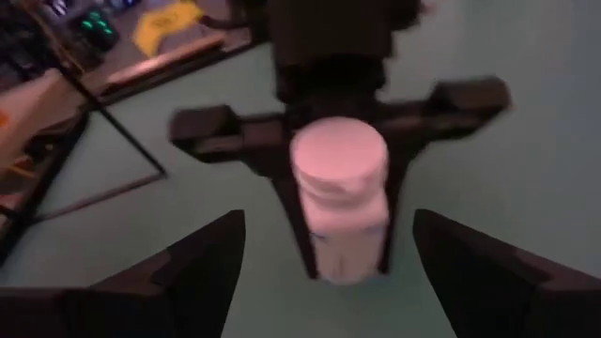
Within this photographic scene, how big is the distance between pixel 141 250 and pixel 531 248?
32.1 centimetres

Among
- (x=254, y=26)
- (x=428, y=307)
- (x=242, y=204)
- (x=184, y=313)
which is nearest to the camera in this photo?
(x=184, y=313)

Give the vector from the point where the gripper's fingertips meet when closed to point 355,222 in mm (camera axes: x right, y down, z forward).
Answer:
(10, 1, 10)

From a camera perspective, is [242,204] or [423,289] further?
[242,204]

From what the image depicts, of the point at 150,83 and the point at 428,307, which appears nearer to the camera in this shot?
the point at 428,307

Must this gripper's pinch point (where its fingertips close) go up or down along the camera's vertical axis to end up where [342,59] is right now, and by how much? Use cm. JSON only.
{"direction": "up", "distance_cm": 6.6}

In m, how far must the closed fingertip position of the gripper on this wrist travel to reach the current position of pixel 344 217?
0.01

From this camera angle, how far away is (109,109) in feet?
1.78

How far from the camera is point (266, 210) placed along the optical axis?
27.8cm

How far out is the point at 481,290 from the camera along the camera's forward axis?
0.07 meters

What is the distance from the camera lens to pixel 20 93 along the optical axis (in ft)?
0.81

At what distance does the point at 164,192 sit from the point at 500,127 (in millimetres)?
340

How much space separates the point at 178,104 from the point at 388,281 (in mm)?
406

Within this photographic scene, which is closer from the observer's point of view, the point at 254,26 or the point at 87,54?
the point at 254,26

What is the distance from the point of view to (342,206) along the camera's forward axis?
0.12 meters

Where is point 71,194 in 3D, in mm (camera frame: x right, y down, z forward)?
(-306, 30, 399)

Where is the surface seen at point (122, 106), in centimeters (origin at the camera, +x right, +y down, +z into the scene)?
(-32.0, -11.6, 53.5)

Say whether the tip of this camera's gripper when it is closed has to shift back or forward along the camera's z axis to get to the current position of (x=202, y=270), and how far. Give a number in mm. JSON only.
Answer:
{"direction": "back", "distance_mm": 37}

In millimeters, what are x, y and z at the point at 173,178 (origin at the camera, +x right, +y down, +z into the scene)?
(-151, 8, 353)

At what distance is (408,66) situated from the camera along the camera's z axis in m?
0.35

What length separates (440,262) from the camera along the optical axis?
8.9 cm

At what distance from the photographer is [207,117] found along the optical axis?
154 mm

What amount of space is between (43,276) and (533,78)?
526 millimetres

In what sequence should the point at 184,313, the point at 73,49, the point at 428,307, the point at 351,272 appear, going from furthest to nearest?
1. the point at 73,49
2. the point at 428,307
3. the point at 351,272
4. the point at 184,313

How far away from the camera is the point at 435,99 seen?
16.2 centimetres

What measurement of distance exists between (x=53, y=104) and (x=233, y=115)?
191 millimetres

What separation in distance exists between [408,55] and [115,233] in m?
0.39
